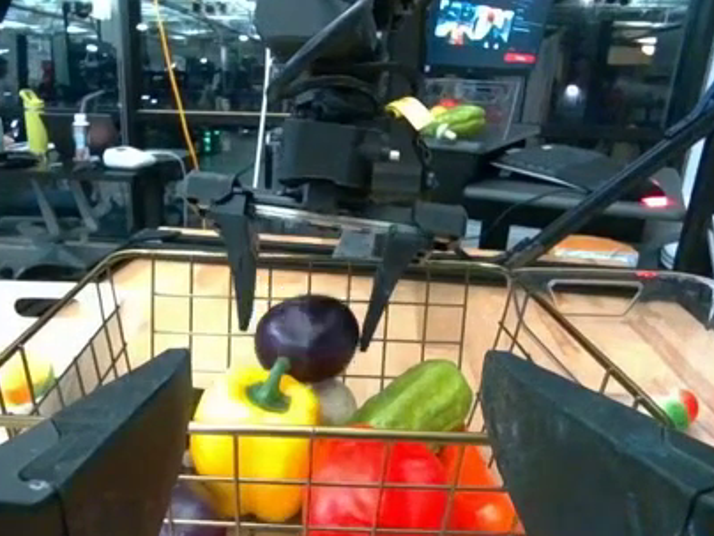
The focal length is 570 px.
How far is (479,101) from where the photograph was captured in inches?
58.94

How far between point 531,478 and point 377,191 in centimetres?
27.0

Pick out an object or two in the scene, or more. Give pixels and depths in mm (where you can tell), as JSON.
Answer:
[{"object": "square metal wire basket", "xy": [495, 333]}, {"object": "round purple eggplant", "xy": [308, 335], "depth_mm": 347}]

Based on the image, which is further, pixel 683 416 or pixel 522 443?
pixel 683 416

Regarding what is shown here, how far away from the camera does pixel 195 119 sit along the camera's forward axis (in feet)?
11.815

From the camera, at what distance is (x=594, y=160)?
1.496m

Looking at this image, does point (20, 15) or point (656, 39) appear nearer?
point (20, 15)

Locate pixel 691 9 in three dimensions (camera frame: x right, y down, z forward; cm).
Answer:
(206.7, -160.7, 382.4)

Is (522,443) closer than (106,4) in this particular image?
Yes

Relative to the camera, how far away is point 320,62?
0.329 m

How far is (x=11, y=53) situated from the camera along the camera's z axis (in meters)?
3.240

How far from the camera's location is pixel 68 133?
236.8 cm

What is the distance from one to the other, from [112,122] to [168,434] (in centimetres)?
273.7

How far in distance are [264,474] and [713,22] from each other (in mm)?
4388

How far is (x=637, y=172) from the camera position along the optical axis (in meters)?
0.784

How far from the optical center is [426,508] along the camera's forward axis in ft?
0.864

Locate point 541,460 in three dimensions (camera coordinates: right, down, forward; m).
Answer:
(0.027, 0.029, 0.089)

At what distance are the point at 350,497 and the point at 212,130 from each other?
12.022ft
